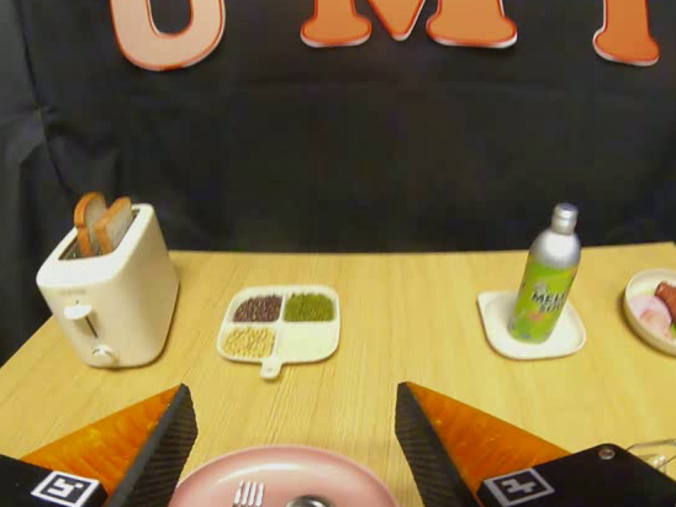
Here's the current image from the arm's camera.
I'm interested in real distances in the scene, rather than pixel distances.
Pixel (410,486) and pixel (70,185) are 93.1 centimetres apart.
Given pixel (70,185) and pixel (199,473), the farther one from the lens is pixel (70,185).
As the crow flies, pixel (543,313) to pixel (450,222) is 34.3 centimetres.
Seen from the camera, of pixel (410,486) and pixel (497,170) the further one is pixel (497,170).
The straight-line distance between pixel (199,473) and pixel (353,269) is 46.4 centimetres.
In camera coordinates, pixel (543,313) has a depth of 44.2 centimetres.
From the viewpoint of this photo, pixel (353,269) is 69.3 centimetres away.
